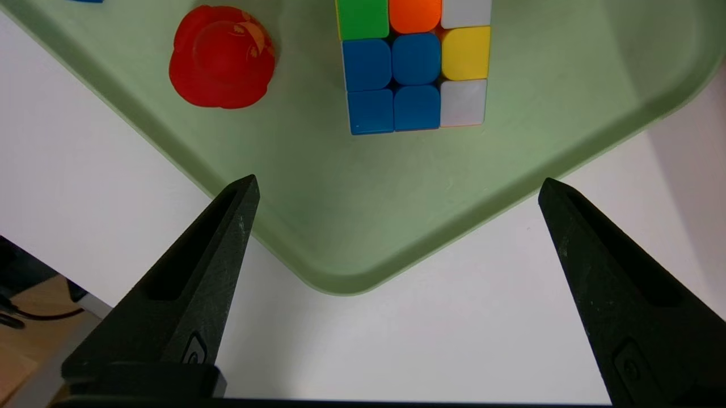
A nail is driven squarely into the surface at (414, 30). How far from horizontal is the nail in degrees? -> 87
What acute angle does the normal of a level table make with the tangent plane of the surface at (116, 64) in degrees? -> 89
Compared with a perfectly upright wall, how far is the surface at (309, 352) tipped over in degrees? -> 90
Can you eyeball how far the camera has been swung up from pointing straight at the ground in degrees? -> 29
